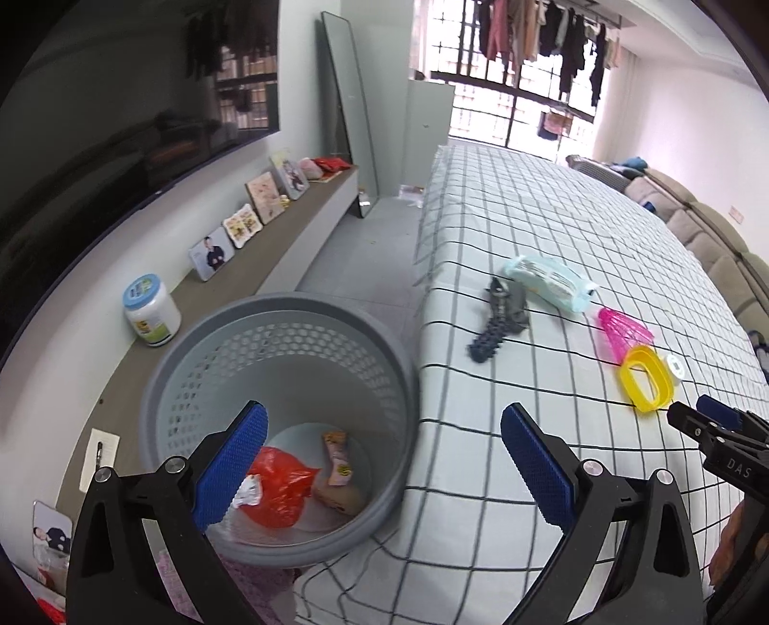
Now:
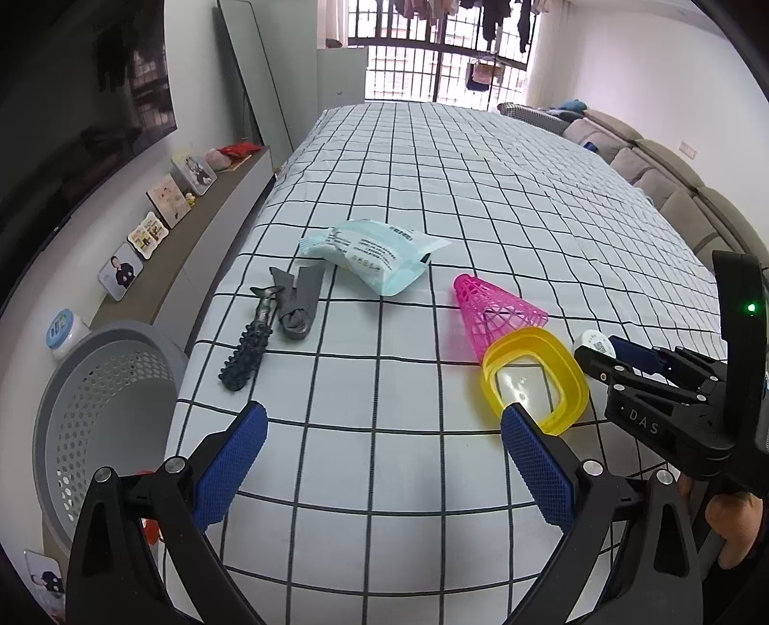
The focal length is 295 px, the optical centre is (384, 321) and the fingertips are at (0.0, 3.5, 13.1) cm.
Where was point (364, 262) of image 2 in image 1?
[558, 288]
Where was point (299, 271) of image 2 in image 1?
[507, 285]
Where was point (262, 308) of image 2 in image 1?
[501, 306]
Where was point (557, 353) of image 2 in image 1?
[656, 364]
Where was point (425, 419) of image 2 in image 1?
[597, 392]
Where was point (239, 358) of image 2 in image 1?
[490, 338]
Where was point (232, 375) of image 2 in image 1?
[483, 351]
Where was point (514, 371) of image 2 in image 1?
[634, 372]
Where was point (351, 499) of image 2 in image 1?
[569, 435]
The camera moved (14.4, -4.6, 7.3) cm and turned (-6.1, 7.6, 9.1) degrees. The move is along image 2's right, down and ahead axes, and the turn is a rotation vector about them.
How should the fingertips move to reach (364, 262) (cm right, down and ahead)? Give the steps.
Match in image 1: (558, 288)
Lens distortion: too large to triangulate
Estimated depth ≈ 19.8 cm
Right of the camera = (x - centre x) * depth / focal length = (364 - 384) * 19.8 / 295 = -1.3 cm
Down from the camera = (y - centre y) * depth / focal length = (262 - 321) * 19.8 / 295 = -4.0 cm
Offset = (right, down, depth) - fingertips = (-1.3, -4.0, 19.8) - (0.0, 3.5, 13.1) = (-1.3, -7.5, 6.7) cm
Would closing now pinch that exact spot? no
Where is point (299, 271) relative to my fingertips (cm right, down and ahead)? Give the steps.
Match in image 1: (507, 285)
Lens distortion: too large to triangulate
Estimated depth ≈ 21.8 cm
Right of the camera ≈ -6.5 cm
Down from the camera ≈ -3.8 cm
Offset = (right, down, depth) - fingertips = (-6.5, -3.8, 21.8) - (0.0, 3.5, 13.1) = (-6.5, -7.3, 8.7) cm
Would closing now pinch that exact spot? no
